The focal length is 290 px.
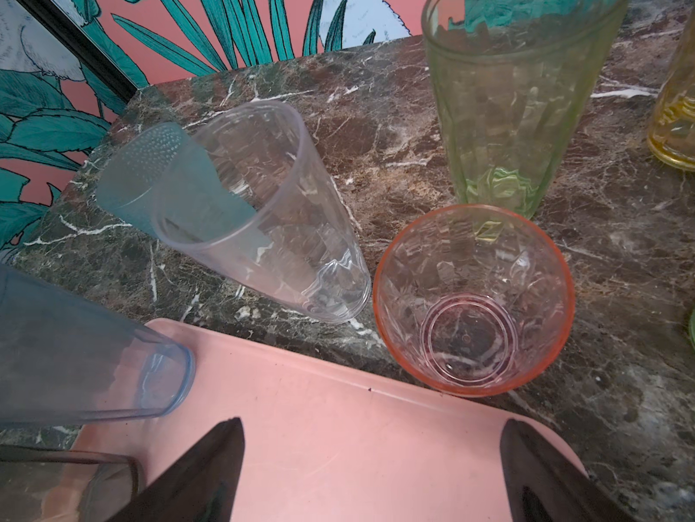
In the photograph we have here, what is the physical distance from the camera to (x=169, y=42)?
0.544 m

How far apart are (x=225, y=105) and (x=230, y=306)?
0.338m

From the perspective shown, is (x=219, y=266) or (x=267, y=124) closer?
(x=219, y=266)

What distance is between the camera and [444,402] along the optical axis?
18.2cm

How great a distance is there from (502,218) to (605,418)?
0.127 meters

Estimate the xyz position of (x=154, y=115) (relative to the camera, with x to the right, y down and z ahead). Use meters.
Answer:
(-0.343, -0.244, 0.561)

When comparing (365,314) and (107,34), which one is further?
(107,34)

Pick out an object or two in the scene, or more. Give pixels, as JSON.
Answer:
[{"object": "clear tall glass", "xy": [272, 216]}, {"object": "pink glass", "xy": [473, 307]}]

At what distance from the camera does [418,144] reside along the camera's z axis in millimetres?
297

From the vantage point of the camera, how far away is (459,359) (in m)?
0.193

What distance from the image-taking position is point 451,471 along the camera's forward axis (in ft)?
0.547

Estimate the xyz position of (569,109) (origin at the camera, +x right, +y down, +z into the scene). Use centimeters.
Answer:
(10.2, -6.5, 12.8)

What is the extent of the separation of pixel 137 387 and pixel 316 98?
0.354m

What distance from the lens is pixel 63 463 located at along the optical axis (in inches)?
8.17

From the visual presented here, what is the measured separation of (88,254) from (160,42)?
36.8 cm

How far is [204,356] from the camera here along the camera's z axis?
0.274 m

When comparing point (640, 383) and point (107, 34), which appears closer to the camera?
point (640, 383)

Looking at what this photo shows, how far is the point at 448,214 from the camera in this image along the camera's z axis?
0.471ft
